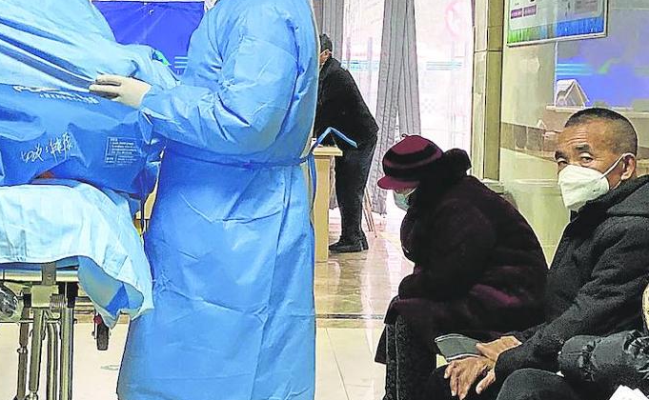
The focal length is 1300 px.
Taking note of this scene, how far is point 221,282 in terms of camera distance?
2822 millimetres

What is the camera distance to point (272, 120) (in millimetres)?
2751

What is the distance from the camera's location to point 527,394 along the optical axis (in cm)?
279

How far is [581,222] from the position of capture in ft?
10.3

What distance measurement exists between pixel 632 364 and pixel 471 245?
941mm

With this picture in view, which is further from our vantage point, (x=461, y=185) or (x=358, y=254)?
(x=358, y=254)

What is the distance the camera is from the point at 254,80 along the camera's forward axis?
2.74m

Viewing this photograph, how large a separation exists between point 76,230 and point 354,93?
7.11 m

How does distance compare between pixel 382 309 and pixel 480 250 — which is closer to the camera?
pixel 480 250

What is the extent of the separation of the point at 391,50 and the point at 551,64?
6936 millimetres

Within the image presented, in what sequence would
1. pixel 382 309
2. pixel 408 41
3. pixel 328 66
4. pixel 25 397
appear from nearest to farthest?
1. pixel 25 397
2. pixel 382 309
3. pixel 328 66
4. pixel 408 41

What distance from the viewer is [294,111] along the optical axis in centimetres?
285

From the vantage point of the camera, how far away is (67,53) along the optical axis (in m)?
2.82

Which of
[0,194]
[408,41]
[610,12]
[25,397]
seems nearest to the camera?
[0,194]

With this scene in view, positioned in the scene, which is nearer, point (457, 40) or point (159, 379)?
point (159, 379)

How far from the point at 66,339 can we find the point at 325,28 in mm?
9850

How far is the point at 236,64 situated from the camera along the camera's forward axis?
2.76 m

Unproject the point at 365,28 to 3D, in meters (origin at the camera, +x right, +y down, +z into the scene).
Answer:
(0.39, -1.63, 12.42)

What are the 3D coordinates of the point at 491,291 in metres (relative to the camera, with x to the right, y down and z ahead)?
(0.45, 0.25, 3.55)

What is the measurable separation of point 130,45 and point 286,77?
460 mm

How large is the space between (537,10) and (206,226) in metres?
3.40

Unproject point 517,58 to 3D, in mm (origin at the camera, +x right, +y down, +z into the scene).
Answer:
(915, -672, 6279)

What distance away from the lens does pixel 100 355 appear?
5589 millimetres
